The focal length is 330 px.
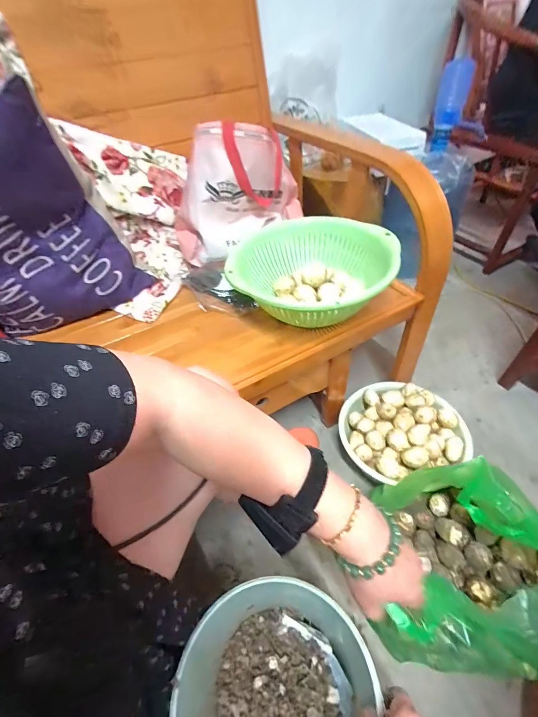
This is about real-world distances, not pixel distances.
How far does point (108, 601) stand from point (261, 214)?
715 mm

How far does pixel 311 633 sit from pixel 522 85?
1438mm

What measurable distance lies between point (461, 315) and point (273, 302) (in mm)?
840

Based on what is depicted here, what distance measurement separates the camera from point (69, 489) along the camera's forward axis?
359 millimetres

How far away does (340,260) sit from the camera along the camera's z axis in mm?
697

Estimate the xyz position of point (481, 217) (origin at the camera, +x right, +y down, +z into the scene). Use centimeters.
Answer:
(107.5, -71.1, 166.1)

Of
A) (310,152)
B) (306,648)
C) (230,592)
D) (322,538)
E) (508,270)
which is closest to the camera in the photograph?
(322,538)

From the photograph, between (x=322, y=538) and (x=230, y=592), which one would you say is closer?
(x=322, y=538)

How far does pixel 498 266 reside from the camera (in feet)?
4.16

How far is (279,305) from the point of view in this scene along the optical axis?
1.678 ft

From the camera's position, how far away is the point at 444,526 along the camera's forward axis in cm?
60.8

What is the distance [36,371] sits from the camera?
0.19 metres

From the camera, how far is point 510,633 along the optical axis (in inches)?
16.69

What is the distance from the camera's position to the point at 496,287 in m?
1.29

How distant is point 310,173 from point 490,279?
32.17 inches

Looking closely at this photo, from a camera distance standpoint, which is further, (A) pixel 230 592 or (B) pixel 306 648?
(B) pixel 306 648

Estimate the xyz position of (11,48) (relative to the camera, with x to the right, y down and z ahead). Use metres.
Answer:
(-0.458, -0.550, 0.584)

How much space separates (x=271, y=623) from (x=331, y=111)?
1352 millimetres

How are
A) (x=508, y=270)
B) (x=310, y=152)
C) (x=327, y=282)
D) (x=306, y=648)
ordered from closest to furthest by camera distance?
1. (x=306, y=648)
2. (x=327, y=282)
3. (x=310, y=152)
4. (x=508, y=270)

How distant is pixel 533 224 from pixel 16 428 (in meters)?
1.57

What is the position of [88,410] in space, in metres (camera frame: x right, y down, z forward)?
(-0.112, 0.032, 0.204)

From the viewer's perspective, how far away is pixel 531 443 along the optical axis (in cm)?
78.2

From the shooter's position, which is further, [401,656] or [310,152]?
[310,152]
